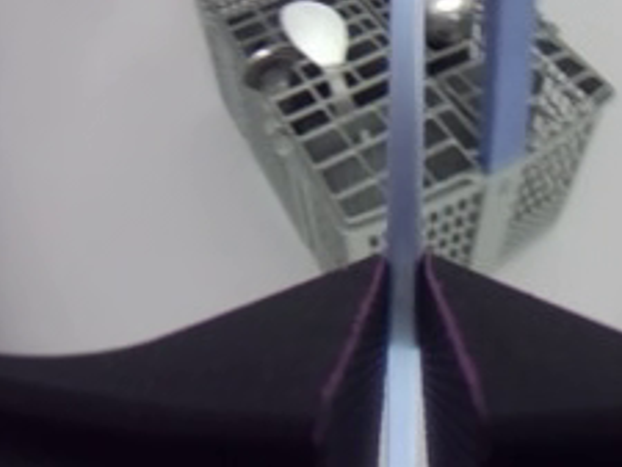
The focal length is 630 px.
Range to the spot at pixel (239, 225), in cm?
39.3 centimeters.
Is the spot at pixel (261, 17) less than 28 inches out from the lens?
Yes.
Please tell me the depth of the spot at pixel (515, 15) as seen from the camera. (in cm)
19.0 centimeters.
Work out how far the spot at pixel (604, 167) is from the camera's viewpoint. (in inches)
15.2 inches.
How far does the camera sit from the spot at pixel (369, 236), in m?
0.252 meters.
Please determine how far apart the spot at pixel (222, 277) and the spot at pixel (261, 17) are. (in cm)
15.3 centimeters.
